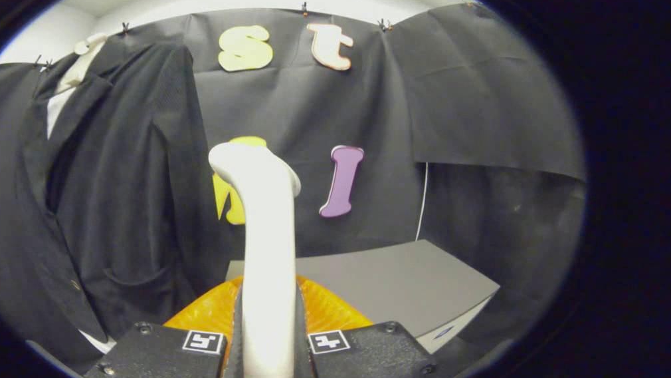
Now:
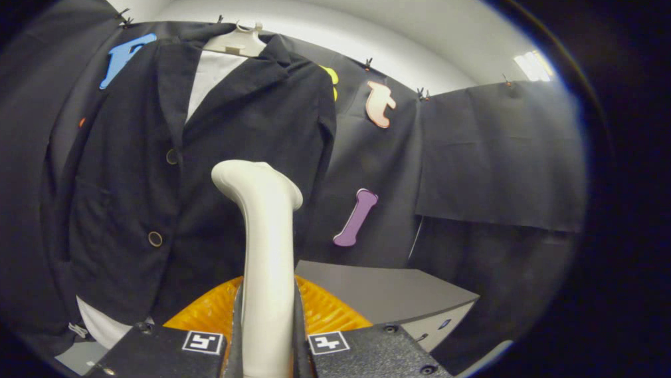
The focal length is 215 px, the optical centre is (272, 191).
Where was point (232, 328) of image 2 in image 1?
on the gripper
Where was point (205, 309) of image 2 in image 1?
on the gripper
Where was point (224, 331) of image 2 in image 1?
on the gripper
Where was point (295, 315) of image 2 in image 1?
on the gripper
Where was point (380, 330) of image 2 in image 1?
on the gripper
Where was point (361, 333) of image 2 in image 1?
on the gripper
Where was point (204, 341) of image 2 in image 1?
on the gripper
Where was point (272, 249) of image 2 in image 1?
moved
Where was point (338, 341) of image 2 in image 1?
on the gripper
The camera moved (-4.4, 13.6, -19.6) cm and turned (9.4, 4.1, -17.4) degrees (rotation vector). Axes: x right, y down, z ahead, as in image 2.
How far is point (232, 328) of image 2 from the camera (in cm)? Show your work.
Same point in image 1: it moves with the camera, so can't triangulate
Depth ≈ 7.4 cm
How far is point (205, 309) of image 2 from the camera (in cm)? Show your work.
Same point in image 1: it moves with the camera, so can't triangulate
Depth ≈ 8.7 cm
